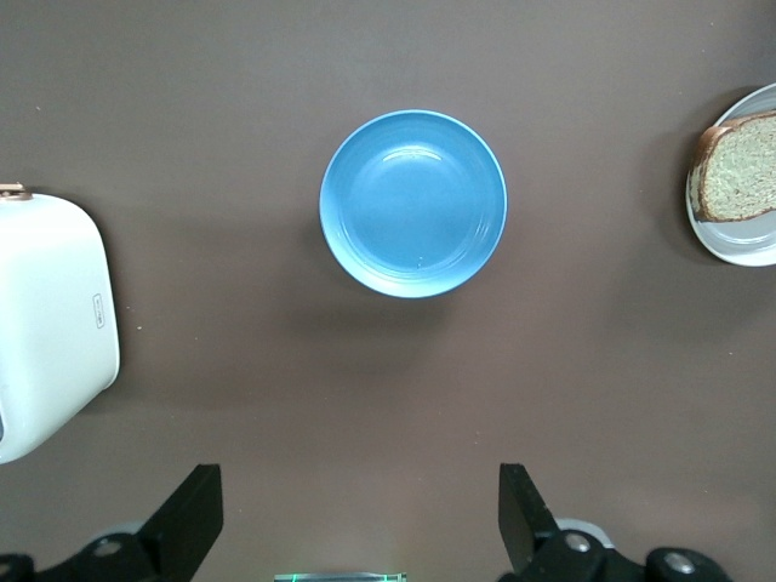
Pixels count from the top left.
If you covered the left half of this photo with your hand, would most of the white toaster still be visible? no
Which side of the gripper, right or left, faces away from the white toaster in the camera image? right
